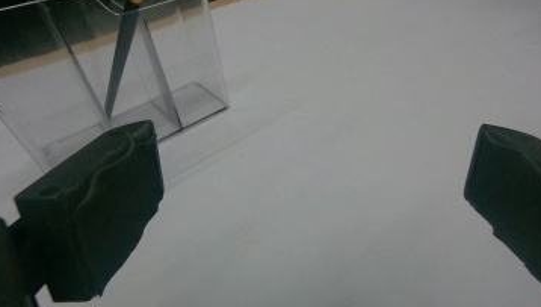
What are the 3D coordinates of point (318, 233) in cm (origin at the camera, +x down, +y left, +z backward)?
(4.0, -2.4, -16.5)

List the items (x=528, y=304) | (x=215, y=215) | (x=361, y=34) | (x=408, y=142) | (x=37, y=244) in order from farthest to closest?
(x=361, y=34), (x=408, y=142), (x=215, y=215), (x=528, y=304), (x=37, y=244)

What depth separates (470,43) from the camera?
30.3 cm

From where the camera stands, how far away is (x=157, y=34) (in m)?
0.201

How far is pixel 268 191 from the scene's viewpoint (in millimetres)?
190

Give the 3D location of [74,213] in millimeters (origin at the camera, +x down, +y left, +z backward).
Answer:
(11, 37, -64)

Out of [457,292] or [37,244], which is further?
[457,292]

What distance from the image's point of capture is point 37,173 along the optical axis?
0.746 ft

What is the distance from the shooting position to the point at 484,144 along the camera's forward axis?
7.6cm

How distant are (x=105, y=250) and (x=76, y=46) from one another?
0.149m

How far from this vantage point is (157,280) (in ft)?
0.511

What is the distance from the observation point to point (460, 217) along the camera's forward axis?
0.161m

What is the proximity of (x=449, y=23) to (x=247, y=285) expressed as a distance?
0.345 m

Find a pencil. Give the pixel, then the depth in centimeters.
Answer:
[124, 40], 19.0 centimeters

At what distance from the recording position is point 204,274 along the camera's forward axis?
0.510 feet

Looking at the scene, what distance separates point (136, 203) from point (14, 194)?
18.4 cm

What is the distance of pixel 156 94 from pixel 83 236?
0.166m

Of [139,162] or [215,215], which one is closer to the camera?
[139,162]
